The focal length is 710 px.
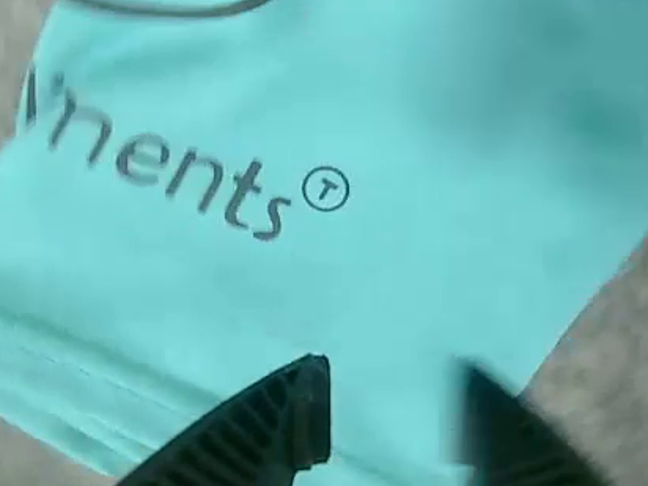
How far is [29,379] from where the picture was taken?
217 millimetres

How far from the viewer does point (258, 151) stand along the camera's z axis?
0.627 ft

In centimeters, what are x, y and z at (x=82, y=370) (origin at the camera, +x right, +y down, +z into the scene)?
(-7.1, 3.8, 21.6)

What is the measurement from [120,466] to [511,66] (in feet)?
0.559

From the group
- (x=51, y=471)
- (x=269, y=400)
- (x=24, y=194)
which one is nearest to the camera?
(x=269, y=400)

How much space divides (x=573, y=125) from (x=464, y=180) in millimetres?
31

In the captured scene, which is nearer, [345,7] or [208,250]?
[345,7]

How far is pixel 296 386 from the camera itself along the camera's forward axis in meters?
0.122

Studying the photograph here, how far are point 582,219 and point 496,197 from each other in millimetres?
25

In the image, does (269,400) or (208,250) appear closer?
(269,400)

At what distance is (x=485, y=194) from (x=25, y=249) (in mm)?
128

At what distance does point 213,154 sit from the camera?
19.2 centimetres

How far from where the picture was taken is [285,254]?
0.200 meters

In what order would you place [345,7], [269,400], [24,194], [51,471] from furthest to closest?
[51,471] → [24,194] → [345,7] → [269,400]

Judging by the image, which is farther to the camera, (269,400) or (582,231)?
(582,231)

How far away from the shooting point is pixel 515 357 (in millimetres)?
205

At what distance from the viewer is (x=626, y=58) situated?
17.4cm

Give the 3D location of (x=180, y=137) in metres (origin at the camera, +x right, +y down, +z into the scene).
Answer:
(-0.038, -0.028, 0.192)

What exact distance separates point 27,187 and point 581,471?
6.39 inches

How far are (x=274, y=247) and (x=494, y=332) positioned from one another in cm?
6.8

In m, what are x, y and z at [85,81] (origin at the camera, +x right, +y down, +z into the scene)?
(-0.061, -0.041, 0.189)

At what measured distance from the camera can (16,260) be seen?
20.7cm

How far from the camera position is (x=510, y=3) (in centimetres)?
17.3
